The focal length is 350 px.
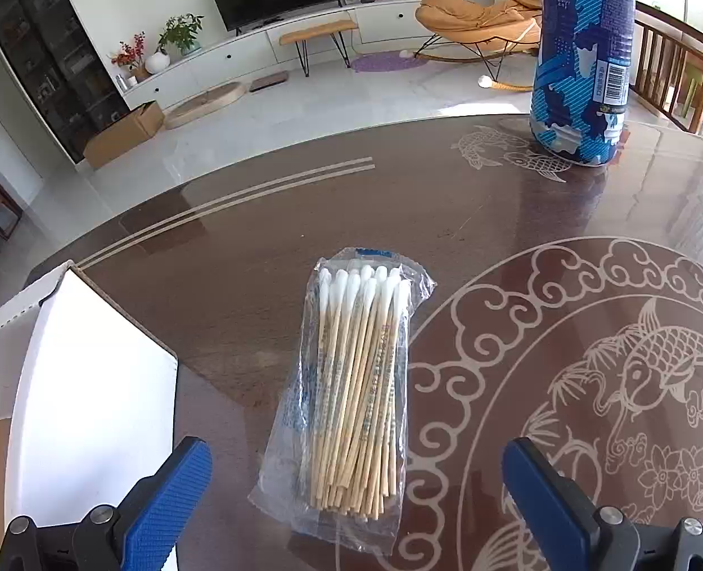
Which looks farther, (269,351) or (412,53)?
(412,53)

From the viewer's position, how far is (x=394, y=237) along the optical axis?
0.733 ft

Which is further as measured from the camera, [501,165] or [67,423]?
[501,165]

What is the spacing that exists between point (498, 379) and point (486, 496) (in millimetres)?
57

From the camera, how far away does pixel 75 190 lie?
2.10 meters

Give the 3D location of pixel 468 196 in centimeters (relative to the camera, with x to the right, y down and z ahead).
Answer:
(8.4, -6.7, 23.6)

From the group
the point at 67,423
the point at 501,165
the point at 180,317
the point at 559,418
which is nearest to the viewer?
the point at 67,423

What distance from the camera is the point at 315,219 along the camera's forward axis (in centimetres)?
25.0

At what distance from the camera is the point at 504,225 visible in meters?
0.21

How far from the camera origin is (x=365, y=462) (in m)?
0.13

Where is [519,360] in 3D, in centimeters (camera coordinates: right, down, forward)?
(8.6, 3.5, 15.8)

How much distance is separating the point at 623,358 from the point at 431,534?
138 mm

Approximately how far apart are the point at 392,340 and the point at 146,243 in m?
0.26

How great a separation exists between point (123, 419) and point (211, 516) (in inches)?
2.63

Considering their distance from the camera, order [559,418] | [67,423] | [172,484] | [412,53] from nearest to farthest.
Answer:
1. [172,484]
2. [67,423]
3. [559,418]
4. [412,53]

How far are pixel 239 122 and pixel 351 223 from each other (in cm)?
188.3

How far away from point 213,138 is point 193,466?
1997mm

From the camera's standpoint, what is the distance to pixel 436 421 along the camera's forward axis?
0.15 metres

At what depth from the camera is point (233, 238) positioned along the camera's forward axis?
0.26 metres

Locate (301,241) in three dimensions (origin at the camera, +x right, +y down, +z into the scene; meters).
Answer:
(-0.035, -0.031, 0.238)

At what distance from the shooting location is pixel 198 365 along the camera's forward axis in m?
0.19

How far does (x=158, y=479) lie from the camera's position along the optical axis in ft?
0.24

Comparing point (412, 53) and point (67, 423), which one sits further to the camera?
point (412, 53)
